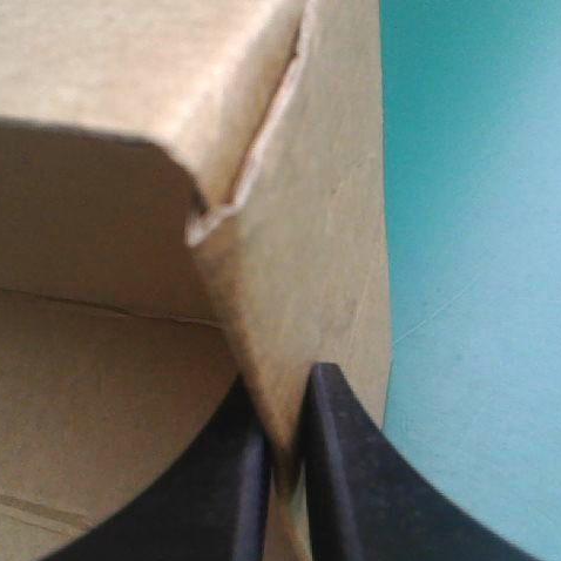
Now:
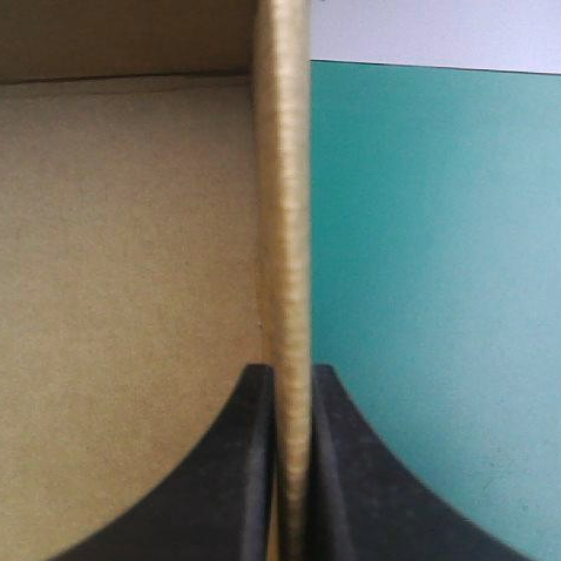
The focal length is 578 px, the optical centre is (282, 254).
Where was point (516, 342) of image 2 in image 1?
[504, 168]
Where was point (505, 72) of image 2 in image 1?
out of view
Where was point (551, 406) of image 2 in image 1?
[531, 241]
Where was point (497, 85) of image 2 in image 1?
out of view
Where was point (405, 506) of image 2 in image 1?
on the gripper
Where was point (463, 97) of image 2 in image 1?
out of view
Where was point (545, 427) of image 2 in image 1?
[518, 262]
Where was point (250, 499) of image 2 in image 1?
on the gripper
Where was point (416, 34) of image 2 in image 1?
out of view
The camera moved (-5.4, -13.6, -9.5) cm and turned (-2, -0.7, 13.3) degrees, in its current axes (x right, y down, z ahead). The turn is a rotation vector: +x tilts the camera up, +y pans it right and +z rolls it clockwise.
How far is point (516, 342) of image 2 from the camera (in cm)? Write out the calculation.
Match in image 1: (504, 168)
Lens distortion: small
With the camera's turn undone = (504, 168) rotated by (2, 0.7, -13.3) degrees = (485, 97)
Disparity in y = 97 - 342 = -245 px
Pixels from centre = 97 - 254 = -157 px
Depth = (focal length * move down - pixels from centre * move ahead) / disparity = (578 * (-13.6) - (-157) * (-9.5)) / (-245) = (-7860.8 - 1491.5) / (-245) = -9352.3 / (-245) = 38.2 cm
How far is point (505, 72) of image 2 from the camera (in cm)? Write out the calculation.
Match in image 1: out of view, so can't triangulate
Estimated depth: about 48.9 cm
